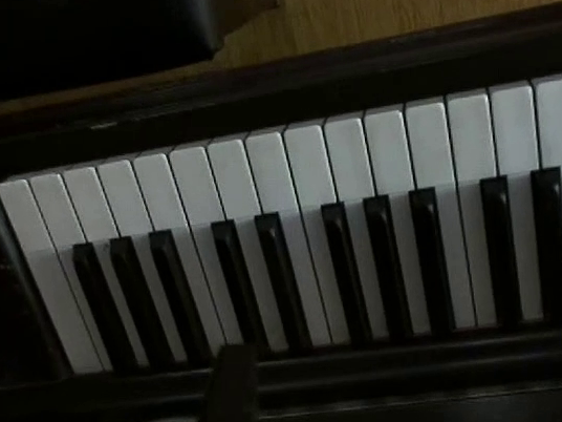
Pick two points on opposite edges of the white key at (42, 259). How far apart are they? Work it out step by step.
Real size ≈ 14.3 cm
Opposite edges: (8, 181), (92, 372)
Size in the image = √((92 - 8)² + (372 - 181)²) = 209 px
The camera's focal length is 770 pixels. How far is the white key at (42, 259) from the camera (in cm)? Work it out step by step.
Distance = focal length · real size / size in the image = 770 · 14.3 / 209 = 52.7 cm
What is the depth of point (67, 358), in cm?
53.9
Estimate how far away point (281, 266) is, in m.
0.473
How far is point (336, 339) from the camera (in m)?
0.502
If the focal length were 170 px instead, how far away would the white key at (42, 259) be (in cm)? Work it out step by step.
Distance = focal length · real size / size in the image = 170 · 14.3 / 209 = 11.6 cm
